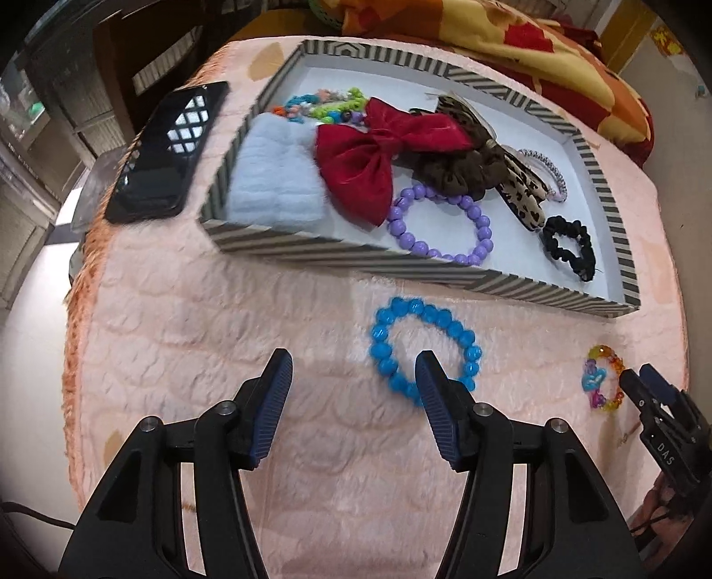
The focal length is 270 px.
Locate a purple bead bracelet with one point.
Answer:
[445, 223]

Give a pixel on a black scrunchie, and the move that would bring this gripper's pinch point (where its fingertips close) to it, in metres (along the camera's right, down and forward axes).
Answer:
[572, 245], offset (0.195, -0.076, 0.054)

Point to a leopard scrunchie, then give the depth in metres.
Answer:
[463, 169], 0.153 metres

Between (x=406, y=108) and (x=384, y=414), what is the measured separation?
0.240m

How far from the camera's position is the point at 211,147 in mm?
172

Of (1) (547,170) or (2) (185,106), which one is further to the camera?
(1) (547,170)

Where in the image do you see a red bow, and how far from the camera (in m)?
(378, 156), 0.150 m

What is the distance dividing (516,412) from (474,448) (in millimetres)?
109

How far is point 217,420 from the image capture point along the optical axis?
0.227ft

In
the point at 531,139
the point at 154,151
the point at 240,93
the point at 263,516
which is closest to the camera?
the point at 263,516

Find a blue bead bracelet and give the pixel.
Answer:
(383, 348)

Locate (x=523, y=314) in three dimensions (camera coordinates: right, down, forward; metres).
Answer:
(0.115, 0.015, 0.160)

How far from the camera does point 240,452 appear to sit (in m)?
0.062

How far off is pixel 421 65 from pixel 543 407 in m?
0.316

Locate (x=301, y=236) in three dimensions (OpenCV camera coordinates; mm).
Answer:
(-23, -24, 119)

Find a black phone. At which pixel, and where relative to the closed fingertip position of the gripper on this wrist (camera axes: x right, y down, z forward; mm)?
(169,152), offset (-144, -144, 29)

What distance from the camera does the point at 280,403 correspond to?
10.1 cm

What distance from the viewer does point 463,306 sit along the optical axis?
15.6 cm

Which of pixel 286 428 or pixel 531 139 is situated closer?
pixel 286 428

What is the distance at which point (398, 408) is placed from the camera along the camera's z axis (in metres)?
0.136

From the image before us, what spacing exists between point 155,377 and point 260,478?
3.23 inches

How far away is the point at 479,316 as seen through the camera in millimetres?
155

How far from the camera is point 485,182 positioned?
16.3 cm
